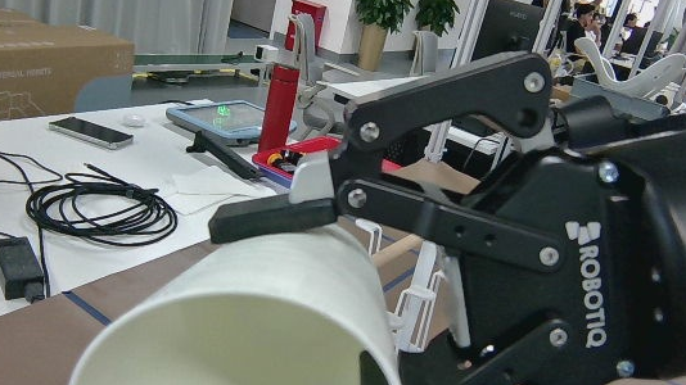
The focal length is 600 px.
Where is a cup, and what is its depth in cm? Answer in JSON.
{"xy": [243, 350], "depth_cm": 19.9}
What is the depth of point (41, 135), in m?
1.23
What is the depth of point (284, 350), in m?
0.20
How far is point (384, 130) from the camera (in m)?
0.17
